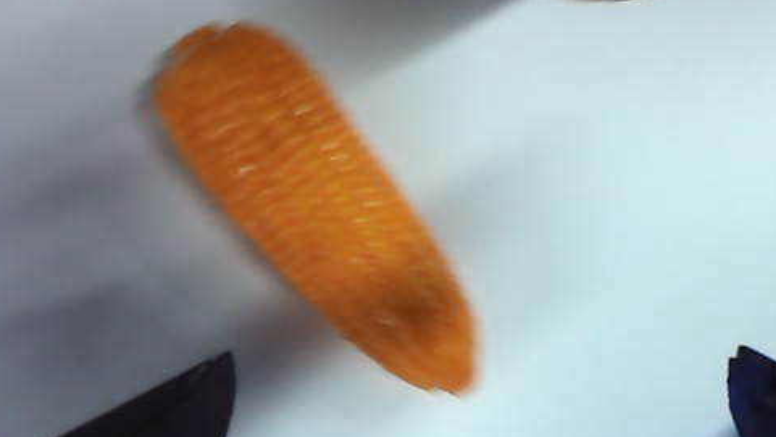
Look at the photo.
Side offset from my fingertips to the orange corn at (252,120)?
Left: 6.4 cm

Forward distance along the approach axis, fingertips to the orange corn?
About 8.4 cm

